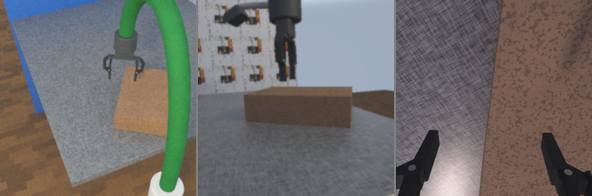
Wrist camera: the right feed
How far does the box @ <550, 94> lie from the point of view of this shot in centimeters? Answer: From the lens, the box @ <550, 94> is about 19.0 centimeters away.
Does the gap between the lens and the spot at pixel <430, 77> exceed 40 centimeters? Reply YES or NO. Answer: NO
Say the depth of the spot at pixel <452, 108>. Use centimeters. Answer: As far as I can tell, the spot at pixel <452, 108> is 28.2 centimeters from the camera.
